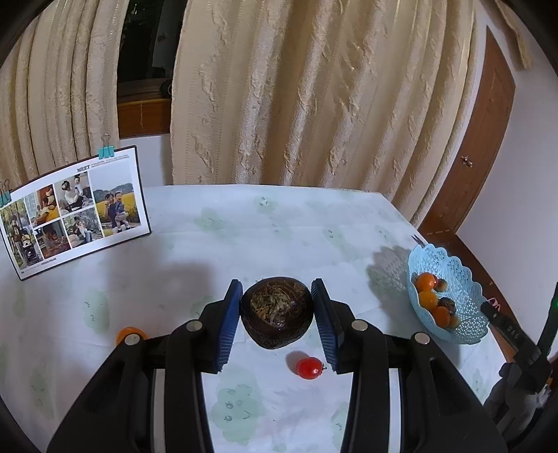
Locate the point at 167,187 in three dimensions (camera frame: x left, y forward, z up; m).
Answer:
(0.209, 0.369, 0.081)

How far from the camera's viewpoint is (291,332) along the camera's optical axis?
0.097 meters

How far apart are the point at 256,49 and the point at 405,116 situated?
0.622 meters

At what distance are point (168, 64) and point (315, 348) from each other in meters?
0.884

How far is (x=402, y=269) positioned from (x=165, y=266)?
0.409 metres

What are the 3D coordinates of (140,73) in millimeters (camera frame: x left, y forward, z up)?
(483, 486, 554)

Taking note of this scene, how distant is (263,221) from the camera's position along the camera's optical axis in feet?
1.262

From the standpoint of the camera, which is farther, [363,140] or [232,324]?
[363,140]

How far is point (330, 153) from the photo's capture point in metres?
0.642

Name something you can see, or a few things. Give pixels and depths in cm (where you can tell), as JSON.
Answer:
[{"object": "photo calendar", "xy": [75, 209]}, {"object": "white table", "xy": [209, 237], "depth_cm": 33.0}, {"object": "orange", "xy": [121, 334]}, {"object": "light blue lattice basket", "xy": [457, 275], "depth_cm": 31.4}, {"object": "dark brown round fruit", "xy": [276, 312], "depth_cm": 9.7}, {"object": "red cherry tomato", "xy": [309, 368], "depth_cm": 18.5}]

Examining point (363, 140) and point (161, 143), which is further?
point (363, 140)

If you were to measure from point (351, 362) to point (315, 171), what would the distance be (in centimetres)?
70.7

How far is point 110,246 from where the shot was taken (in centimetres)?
26.5

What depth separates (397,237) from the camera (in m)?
0.434

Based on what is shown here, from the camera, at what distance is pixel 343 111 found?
550 millimetres

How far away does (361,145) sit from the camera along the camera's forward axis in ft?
2.458

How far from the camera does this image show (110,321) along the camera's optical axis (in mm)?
184

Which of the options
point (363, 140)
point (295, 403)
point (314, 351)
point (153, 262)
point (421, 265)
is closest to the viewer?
point (295, 403)
